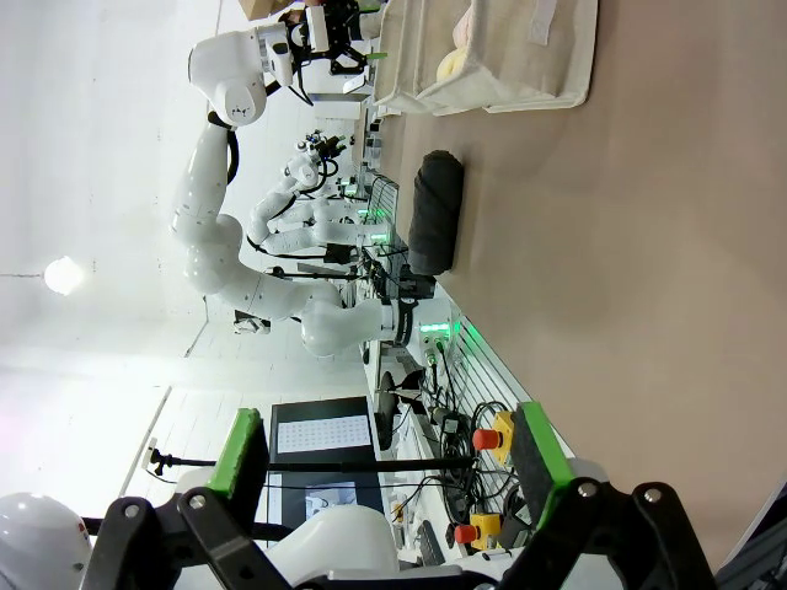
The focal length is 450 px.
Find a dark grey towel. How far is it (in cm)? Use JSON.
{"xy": [437, 209], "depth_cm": 72.1}
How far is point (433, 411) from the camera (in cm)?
123.7
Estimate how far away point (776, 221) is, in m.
0.19
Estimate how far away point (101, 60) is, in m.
3.72
